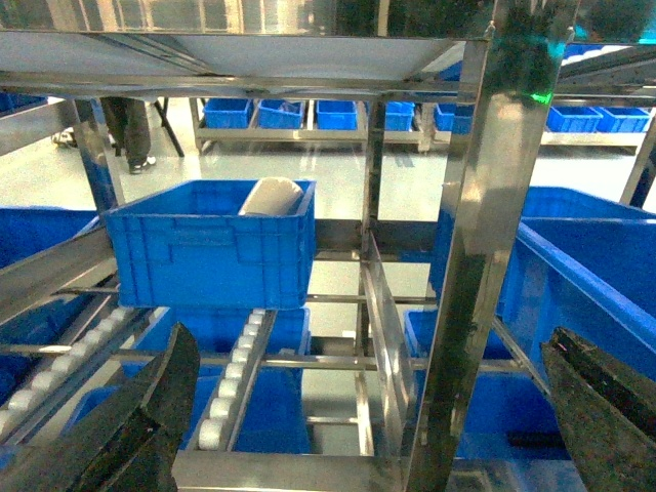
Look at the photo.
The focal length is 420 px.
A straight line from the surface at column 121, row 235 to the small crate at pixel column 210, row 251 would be 143mm long.
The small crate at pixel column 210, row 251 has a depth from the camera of 657mm.
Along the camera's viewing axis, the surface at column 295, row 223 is 650mm out.
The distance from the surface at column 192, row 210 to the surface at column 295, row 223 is 478mm.
